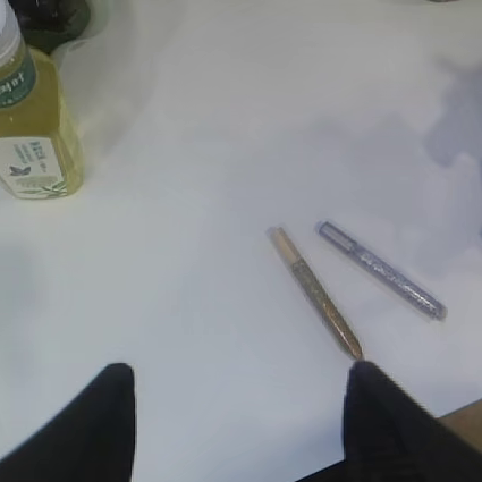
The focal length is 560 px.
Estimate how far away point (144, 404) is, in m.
0.43
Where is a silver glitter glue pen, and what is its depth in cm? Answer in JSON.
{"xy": [423, 301], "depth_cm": 47.0}
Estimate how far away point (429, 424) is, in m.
0.09
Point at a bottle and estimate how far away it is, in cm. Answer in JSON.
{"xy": [9, 108], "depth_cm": 30.9}
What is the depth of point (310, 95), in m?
0.50
